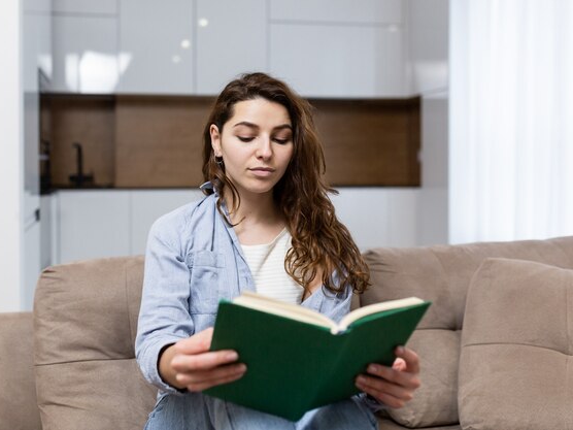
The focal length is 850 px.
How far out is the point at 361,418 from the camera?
5.55 ft

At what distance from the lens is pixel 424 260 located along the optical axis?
238 centimetres

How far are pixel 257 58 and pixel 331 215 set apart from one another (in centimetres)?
370

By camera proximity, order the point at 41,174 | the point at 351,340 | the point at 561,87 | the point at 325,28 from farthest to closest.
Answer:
the point at 325,28
the point at 41,174
the point at 561,87
the point at 351,340

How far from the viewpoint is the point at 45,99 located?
16.9 ft

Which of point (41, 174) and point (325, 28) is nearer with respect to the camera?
point (41, 174)

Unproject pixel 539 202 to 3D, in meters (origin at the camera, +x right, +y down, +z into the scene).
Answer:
(1.11, -0.05, 3.74)

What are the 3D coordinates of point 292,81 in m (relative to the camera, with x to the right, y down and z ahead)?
(0.04, -0.88, 5.64)

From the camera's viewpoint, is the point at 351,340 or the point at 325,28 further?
the point at 325,28

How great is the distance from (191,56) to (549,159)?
104 inches

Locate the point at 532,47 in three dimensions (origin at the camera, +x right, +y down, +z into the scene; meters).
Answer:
(1.10, -0.75, 3.81)

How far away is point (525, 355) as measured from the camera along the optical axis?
2094mm

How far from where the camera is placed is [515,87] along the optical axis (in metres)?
3.99

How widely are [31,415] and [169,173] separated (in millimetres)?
3988

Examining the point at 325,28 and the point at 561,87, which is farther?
the point at 325,28

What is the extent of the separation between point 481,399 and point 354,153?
425 cm

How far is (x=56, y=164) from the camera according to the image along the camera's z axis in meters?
5.82

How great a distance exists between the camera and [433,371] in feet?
7.33

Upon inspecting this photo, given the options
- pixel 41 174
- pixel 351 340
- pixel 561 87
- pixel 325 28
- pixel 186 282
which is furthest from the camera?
pixel 325 28

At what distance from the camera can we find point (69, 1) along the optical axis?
210 inches

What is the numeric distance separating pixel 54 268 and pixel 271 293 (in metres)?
0.59

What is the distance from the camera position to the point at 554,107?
3.61m

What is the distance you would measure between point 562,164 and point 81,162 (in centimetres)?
347
